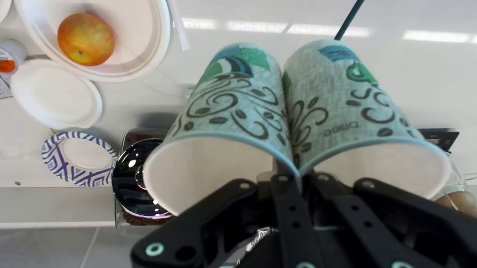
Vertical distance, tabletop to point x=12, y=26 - 0.0 centimeters
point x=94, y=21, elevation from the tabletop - 3.1 centimeters
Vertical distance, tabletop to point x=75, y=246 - 15.3 centimeters
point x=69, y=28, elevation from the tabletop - 4.9 centimeters
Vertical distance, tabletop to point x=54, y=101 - 0.0 centimeters
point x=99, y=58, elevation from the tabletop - 5.0 centimeters
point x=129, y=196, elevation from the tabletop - 17.1 centimeters
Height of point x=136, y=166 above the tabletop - 14.0 centimeters
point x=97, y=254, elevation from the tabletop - 16.8 centimeters
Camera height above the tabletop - 47.4 centimeters
